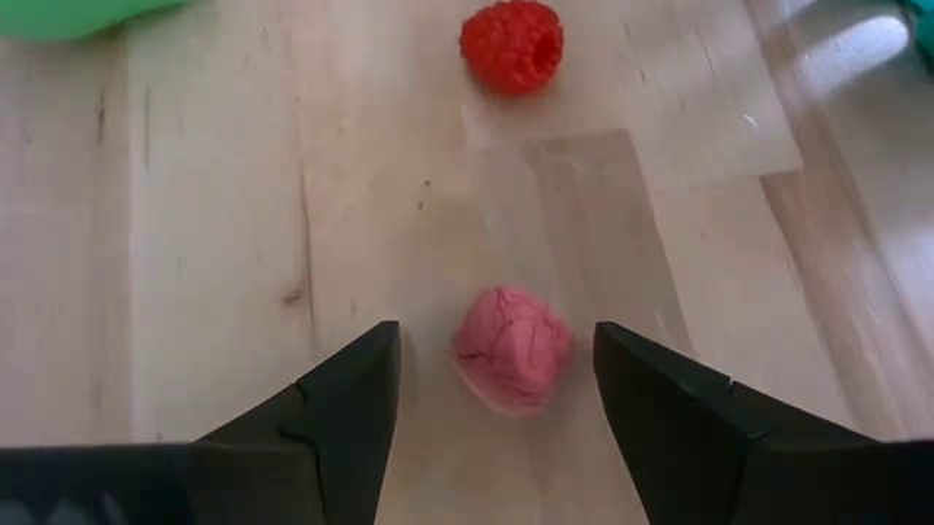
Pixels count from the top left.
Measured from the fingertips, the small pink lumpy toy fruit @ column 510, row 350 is 0.6 inches away.
